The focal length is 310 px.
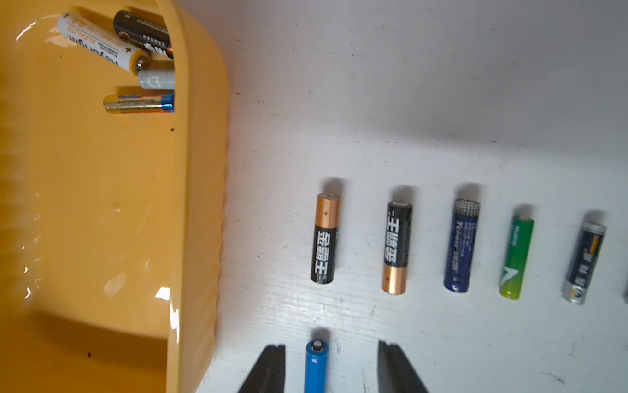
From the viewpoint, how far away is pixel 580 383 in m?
0.180

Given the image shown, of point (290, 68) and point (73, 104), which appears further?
point (73, 104)

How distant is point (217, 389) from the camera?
0.218 meters

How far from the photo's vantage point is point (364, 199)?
0.179 meters

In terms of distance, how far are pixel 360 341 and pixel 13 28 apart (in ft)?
0.884

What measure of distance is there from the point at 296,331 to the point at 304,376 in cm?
3.0

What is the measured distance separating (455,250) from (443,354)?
6.7 centimetres

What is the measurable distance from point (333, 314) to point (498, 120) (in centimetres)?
14.1

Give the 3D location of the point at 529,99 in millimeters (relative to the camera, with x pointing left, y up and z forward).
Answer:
(-113, 47, 157)

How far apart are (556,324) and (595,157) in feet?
0.295

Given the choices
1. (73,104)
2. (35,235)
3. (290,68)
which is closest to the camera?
(290,68)

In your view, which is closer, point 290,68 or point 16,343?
point 290,68

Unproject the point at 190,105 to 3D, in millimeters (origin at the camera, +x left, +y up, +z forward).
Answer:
(47, 33, 121)

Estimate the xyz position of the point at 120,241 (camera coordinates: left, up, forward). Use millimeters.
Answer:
(124, -27, 206)

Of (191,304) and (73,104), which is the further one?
(73,104)

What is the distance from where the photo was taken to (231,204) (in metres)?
0.192

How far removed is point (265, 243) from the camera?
0.635ft

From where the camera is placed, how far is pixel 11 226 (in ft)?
0.691

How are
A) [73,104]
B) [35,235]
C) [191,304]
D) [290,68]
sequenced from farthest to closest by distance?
[35,235]
[73,104]
[290,68]
[191,304]

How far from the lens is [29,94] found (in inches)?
7.77

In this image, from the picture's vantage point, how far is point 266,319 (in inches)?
8.00

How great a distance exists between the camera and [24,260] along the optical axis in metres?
0.218

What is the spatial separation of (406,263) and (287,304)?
79mm
